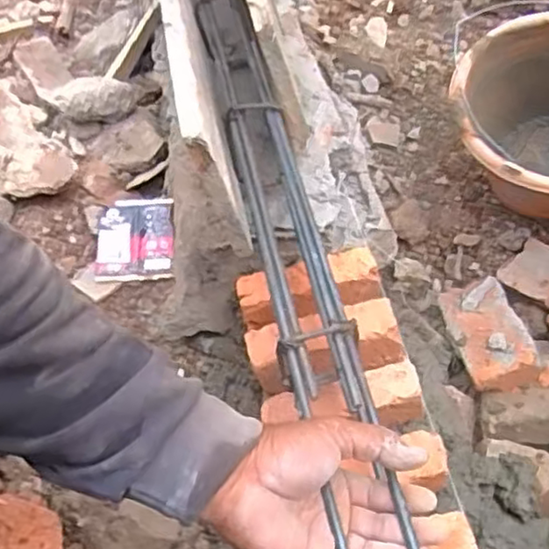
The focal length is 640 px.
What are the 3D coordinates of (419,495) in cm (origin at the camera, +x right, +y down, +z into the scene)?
(10.5, 15.9, 44.4)

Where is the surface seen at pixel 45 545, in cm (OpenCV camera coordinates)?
(-19.2, 23.3, 57.4)

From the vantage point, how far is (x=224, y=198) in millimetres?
623

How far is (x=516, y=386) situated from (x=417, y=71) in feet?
1.579

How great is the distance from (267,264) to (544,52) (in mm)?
505

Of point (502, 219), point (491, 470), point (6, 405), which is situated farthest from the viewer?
point (502, 219)

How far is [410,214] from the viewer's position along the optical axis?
34.44 inches

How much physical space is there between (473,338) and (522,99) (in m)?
0.354

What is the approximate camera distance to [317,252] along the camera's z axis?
57.5 cm

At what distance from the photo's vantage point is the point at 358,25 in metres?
0.983

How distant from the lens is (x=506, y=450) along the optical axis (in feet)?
2.395

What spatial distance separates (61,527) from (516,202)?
26.48 inches

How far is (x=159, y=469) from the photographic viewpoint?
37.8cm

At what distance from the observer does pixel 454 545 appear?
52.0 centimetres

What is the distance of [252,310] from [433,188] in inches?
14.35

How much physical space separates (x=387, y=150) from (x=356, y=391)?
508 millimetres

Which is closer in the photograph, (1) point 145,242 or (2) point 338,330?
(2) point 338,330

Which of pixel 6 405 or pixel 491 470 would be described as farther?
pixel 491 470

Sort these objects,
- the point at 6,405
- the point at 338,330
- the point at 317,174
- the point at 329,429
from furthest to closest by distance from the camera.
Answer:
the point at 317,174, the point at 338,330, the point at 329,429, the point at 6,405

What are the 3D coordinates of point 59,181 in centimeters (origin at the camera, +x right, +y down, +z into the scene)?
(-25.6, -11.1, 84.0)

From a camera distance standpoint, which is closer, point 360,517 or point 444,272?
point 360,517

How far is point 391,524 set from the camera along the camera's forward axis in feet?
1.444

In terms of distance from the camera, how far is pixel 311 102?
0.833 meters
